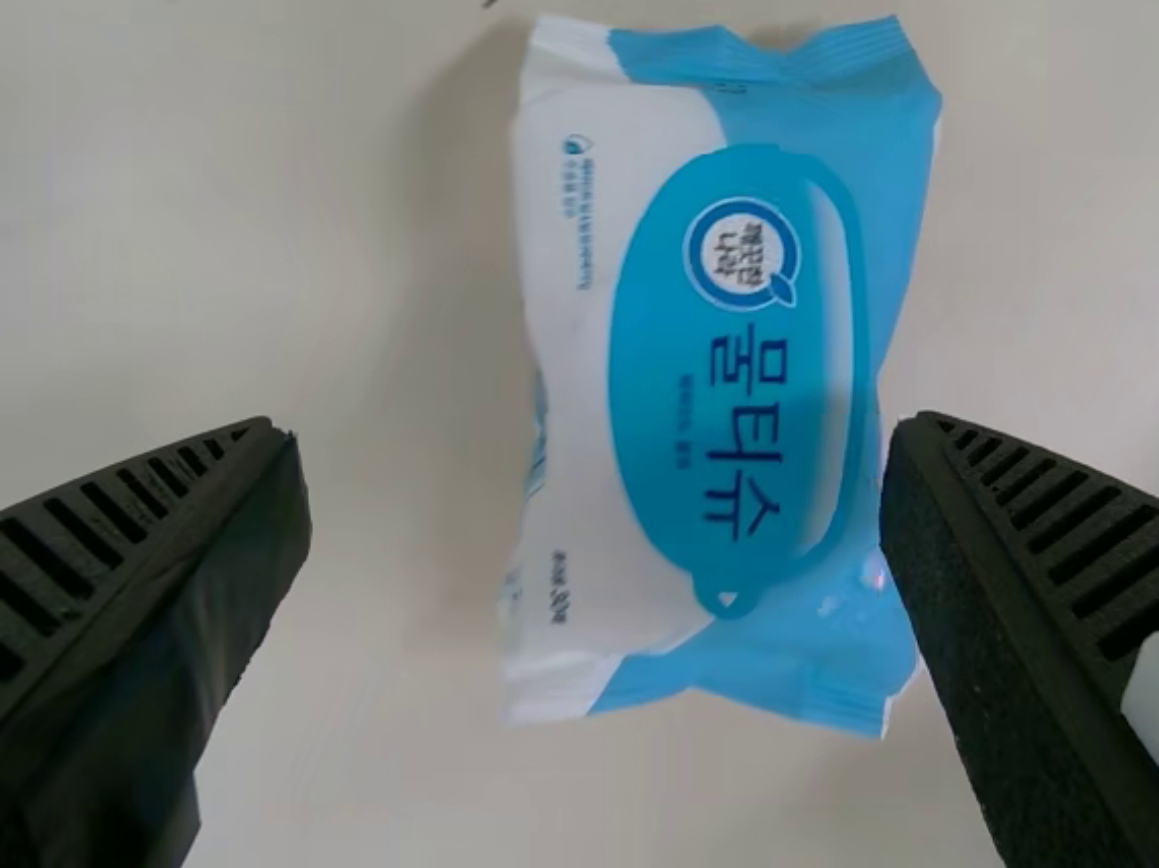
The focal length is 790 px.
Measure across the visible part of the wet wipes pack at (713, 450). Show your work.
Actual size ~ 13.6 cm
Opposite edges: (705, 688), (728, 34)
Size in pixels = sqrt((728 - 705)**2 + (688 - 34)**2) = 654 px
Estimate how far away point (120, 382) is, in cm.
18.2
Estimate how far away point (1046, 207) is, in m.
0.196
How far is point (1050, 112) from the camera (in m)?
0.193
